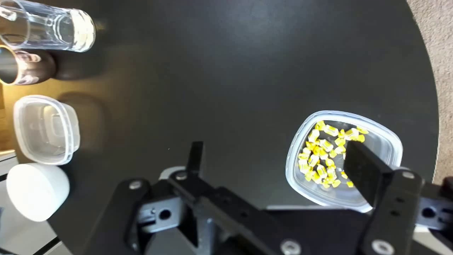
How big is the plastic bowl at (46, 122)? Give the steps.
Real size ≈ 18.6 cm
Edges: (46, 96), (46, 164)
Size in pixels = 164 - 96 = 68 px
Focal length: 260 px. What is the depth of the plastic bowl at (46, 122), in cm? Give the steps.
Depth = focal length * real size / size in pixels = 260 * 18.6 / 68 = 71.1 cm
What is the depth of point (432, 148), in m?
0.454
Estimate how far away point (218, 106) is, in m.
0.553
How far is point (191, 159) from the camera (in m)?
0.136
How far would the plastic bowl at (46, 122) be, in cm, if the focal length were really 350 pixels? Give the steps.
Depth = focal length * real size / size in pixels = 350 * 18.6 / 68 = 95.7 cm
